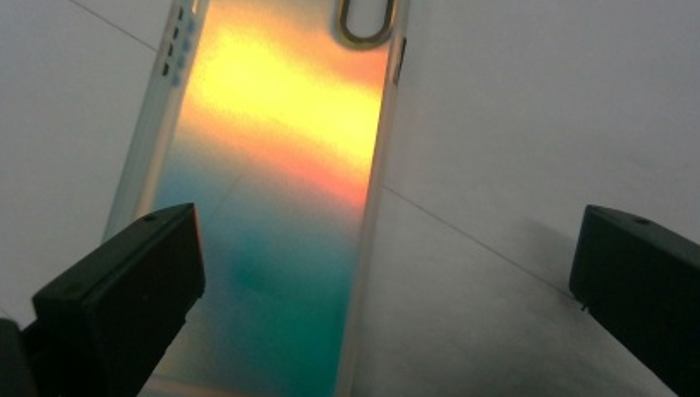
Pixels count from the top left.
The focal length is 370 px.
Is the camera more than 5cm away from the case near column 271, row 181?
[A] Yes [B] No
A
